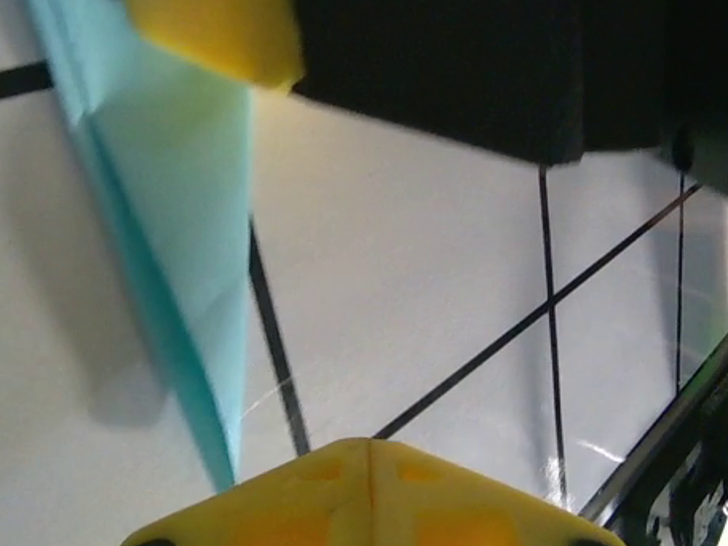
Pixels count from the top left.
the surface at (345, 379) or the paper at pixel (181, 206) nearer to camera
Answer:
The paper at pixel (181, 206).
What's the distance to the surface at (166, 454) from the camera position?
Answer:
Roughly 119 mm.
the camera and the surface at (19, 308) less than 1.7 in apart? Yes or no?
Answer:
No.
